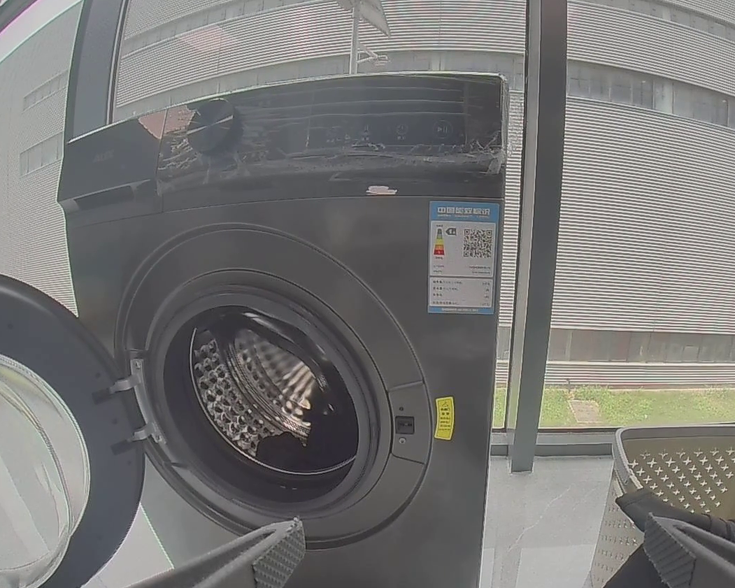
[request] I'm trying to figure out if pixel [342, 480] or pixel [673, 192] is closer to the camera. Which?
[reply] pixel [342, 480]
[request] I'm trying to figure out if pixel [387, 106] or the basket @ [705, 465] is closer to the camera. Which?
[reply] pixel [387, 106]
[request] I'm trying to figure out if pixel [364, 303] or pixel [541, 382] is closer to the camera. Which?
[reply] pixel [364, 303]
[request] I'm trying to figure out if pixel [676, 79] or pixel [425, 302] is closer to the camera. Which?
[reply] pixel [425, 302]
